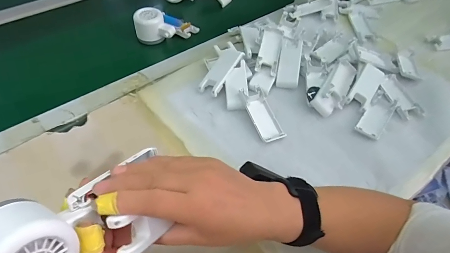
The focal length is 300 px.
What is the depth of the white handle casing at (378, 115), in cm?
51.3
